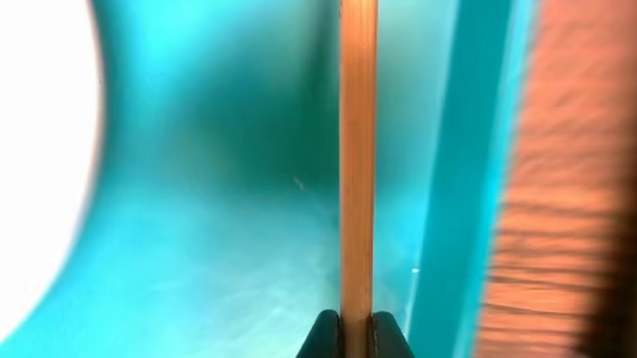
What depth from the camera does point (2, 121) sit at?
0.12 m

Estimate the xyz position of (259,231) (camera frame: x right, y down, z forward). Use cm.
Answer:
(-1.7, 1.5, 13.0)

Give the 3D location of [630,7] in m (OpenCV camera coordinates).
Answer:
(0.090, -0.050, 0.119)

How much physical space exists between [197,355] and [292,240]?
0.05m

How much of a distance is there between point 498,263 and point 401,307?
0.03 meters

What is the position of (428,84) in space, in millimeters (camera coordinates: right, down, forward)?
(31, -26, 121)

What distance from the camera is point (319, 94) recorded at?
0.398 feet

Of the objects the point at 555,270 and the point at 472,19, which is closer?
the point at 472,19

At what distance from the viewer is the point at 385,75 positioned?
0.12 metres

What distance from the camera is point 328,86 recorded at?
12.1 centimetres

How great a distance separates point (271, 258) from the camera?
0.431ft

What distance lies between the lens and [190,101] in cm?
12.2

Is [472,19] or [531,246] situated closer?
[472,19]

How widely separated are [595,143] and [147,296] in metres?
0.14

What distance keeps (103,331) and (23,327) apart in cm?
2.3

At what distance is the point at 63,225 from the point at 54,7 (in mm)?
57

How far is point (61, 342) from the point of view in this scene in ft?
0.45

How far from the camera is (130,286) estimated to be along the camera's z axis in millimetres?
133

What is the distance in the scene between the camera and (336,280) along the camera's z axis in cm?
13.3

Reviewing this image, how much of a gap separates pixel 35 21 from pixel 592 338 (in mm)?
191
